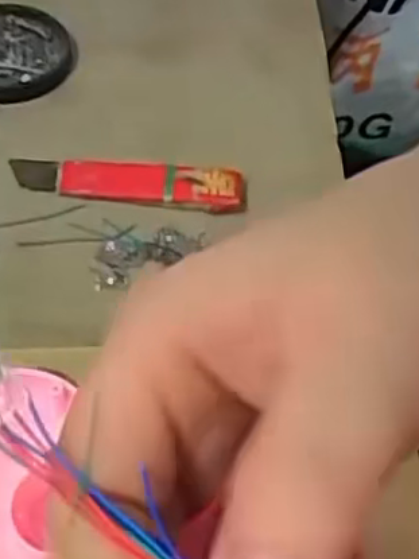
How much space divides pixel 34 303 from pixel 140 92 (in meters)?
0.143

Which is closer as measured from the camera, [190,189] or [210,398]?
[210,398]

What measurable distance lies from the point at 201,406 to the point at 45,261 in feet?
0.741

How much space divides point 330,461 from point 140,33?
36.6 cm

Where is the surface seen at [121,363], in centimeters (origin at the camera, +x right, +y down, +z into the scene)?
(-1.5, 1.4, 14.3)

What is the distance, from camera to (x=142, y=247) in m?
0.369

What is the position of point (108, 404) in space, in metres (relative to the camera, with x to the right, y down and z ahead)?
(-0.017, 0.021, 0.141)

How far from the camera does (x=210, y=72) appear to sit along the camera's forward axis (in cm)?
43.3

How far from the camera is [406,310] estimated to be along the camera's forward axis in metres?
0.138

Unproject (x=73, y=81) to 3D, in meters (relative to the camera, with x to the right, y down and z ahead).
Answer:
(-0.070, -0.101, 0.428)

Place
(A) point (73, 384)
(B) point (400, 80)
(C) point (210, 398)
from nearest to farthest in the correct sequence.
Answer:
(C) point (210, 398)
(A) point (73, 384)
(B) point (400, 80)

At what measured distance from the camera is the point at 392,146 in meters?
0.952

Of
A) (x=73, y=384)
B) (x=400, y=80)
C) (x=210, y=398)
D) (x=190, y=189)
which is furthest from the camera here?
(x=400, y=80)

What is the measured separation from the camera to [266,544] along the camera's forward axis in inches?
4.76

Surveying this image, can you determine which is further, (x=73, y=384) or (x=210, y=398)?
(x=73, y=384)

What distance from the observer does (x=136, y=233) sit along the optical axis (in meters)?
0.375

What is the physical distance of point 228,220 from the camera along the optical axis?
1.243 ft

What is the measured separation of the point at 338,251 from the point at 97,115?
0.987ft

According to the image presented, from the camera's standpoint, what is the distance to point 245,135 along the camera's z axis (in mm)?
424

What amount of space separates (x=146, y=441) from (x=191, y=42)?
1.109 ft

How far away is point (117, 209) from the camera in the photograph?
0.379m
